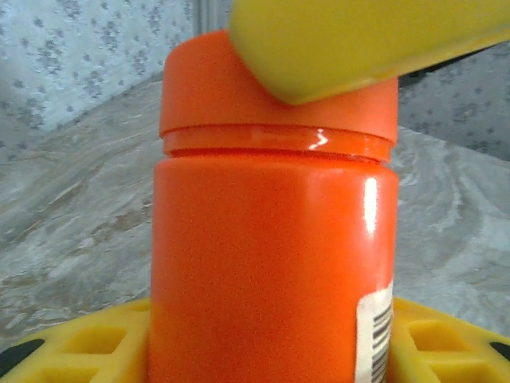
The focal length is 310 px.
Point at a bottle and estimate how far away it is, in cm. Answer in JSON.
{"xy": [275, 193], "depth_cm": 4.7}
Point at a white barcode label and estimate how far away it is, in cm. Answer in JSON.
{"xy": [374, 313], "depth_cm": 5.3}
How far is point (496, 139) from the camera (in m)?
0.609
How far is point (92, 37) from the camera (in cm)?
50.1
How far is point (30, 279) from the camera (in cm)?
31.4
